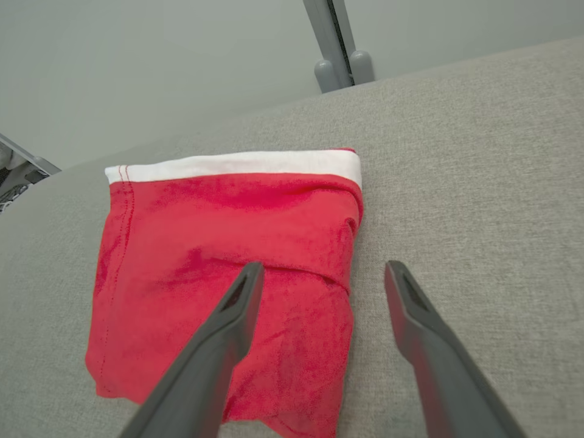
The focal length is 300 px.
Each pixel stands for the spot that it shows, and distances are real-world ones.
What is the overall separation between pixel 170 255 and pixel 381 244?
126 mm

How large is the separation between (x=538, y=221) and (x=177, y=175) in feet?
0.723

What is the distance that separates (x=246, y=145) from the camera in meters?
0.333

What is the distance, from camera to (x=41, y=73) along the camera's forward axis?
76.9cm

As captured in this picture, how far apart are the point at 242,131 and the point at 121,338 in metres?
0.251

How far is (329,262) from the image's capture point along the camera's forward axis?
0.145 m

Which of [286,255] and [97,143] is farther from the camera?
[97,143]

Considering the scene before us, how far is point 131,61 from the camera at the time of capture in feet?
2.286

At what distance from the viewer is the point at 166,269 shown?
0.182 meters

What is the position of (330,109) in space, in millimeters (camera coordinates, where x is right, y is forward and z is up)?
(38, 305, 108)

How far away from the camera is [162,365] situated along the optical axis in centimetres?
16.0

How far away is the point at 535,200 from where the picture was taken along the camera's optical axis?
154 mm

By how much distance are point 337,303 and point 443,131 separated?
0.159 metres

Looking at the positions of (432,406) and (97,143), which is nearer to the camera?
(432,406)

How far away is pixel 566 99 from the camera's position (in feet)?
0.622

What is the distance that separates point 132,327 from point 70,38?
0.766 m

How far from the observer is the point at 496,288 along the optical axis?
137 millimetres

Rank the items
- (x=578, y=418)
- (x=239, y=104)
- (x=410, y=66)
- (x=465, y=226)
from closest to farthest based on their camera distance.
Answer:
(x=578, y=418) < (x=465, y=226) < (x=410, y=66) < (x=239, y=104)

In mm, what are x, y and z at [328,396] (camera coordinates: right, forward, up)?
(15, 120, -75)

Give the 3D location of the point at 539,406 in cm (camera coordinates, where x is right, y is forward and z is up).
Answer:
(10.0, 10.4, -7.6)

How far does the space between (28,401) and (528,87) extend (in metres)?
0.457

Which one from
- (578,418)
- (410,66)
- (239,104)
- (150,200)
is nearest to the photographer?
(578,418)

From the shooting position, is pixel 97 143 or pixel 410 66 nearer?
pixel 410 66
